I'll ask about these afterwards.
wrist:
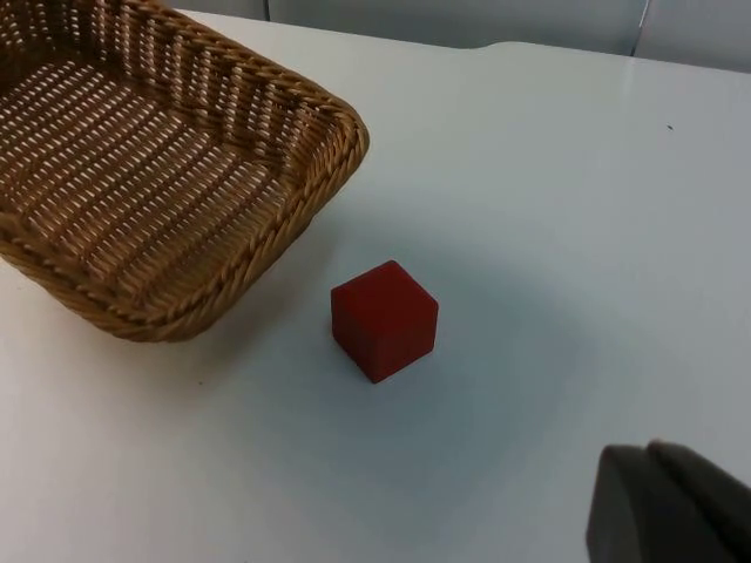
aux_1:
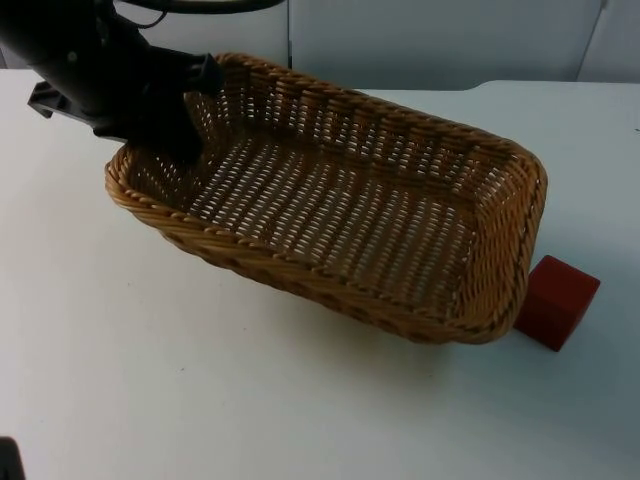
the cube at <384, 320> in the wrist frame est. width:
7.1cm
